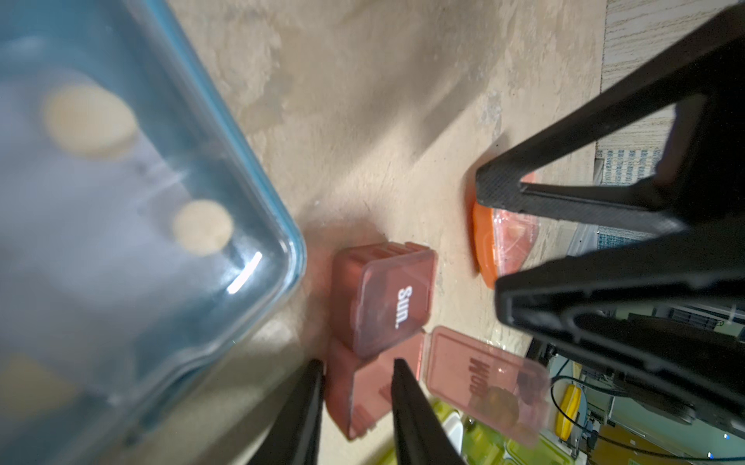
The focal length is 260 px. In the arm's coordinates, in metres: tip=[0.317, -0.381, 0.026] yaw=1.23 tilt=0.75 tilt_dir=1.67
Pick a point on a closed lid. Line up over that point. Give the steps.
Closed lid: pixel (397, 307)
Where the gripper would land: (360, 372)
Offset right in the image ≈ 0.010 m
Offset up in the image ≈ 0.024 m
Image right, in the arm's axes = (cos(yaw), sin(yaw)) = (cos(1.23), sin(1.23)) = (0.334, 0.942)
Image up, in the arm's axes = (-sin(yaw), cos(yaw)) = (-0.942, 0.334)
Move = offset right * image right + offset up * image up = 0.010 * (0.334, 0.942) + 0.024 * (-0.942, 0.334) = (-0.019, 0.017) m
New position = tip + move = (0.317, -0.381) + (-0.019, 0.017) = (0.298, -0.364) m
Distance to move = sqrt((-0.019)^2 + 0.017^2) = 0.025 m
Lined up to begin with (within 0.02 m)? 0.025 >= 0.02, so no
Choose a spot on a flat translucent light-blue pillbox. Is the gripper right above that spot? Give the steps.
Flat translucent light-blue pillbox: pixel (141, 202)
Where the gripper would land: (360, 372)
Offset right in the image ≈ -0.055 m
Offset up in the image ≈ 0.061 m
Image right, in the arm's axes = (cos(yaw), sin(yaw)) = (cos(1.23), sin(1.23)) = (0.334, 0.942)
Image up, in the arm's axes = (-sin(yaw), cos(yaw)) = (-0.942, 0.334)
Move = offset right * image right + offset up * image up = -0.055 * (0.334, 0.942) + 0.061 * (-0.942, 0.334) = (-0.076, -0.031) m
New position = tip + move = (0.317, -0.381) + (-0.076, -0.031) = (0.241, -0.412) m
Distance to move = sqrt((-0.076)^2 + (-0.031)^2) = 0.082 m
Lined up (within 0.02 m)? 0.082 >= 0.02, so no
